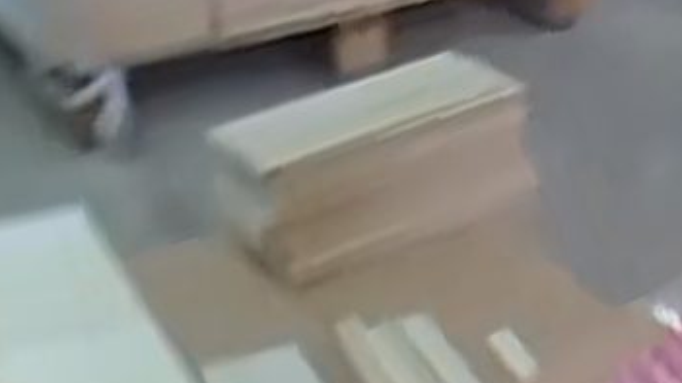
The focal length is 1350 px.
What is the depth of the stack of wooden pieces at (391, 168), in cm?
118.1
